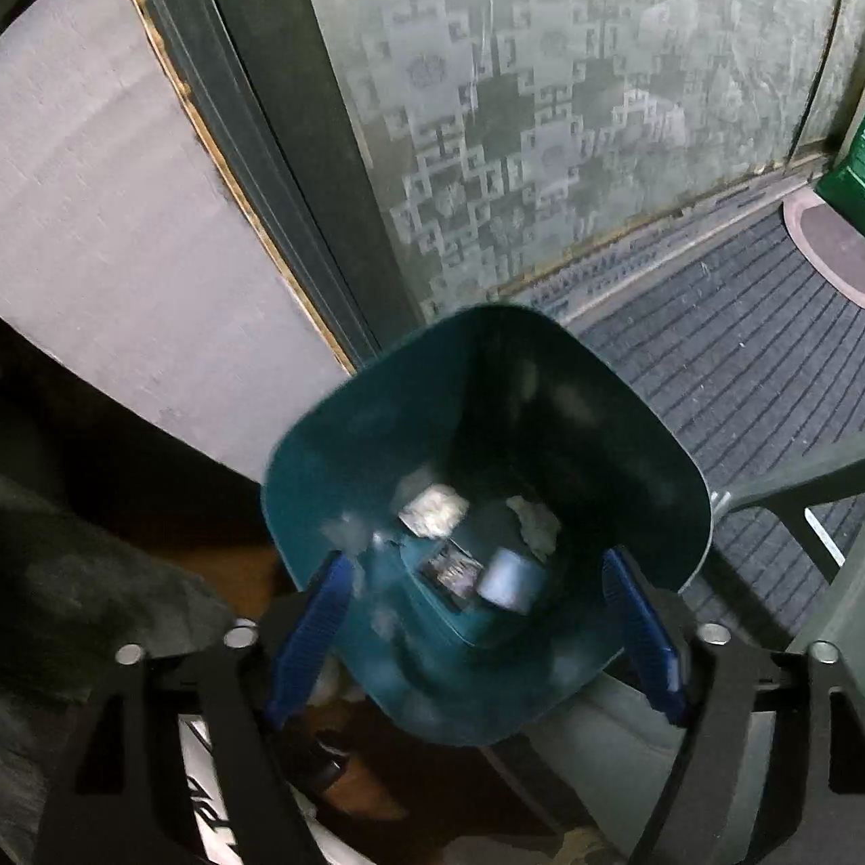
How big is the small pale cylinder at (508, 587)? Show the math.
Physical size ~ 6.1 cm
Opposite edges: (499, 607), (524, 556)
Apparent size = sqrt((524 - 499)**2 + (607 - 556)**2) = 57 px
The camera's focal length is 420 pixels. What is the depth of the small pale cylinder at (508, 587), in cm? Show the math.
Distance = focal length * physical size / apparent size = 420 * 6.1 / 57 = 44.9 cm
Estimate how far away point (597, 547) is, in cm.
41.0
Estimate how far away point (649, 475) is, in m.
0.259
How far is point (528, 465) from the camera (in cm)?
46.7
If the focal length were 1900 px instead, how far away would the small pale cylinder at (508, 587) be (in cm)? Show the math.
Distance = focal length * physical size / apparent size = 1900 * 6.1 / 57 = 203.3 cm
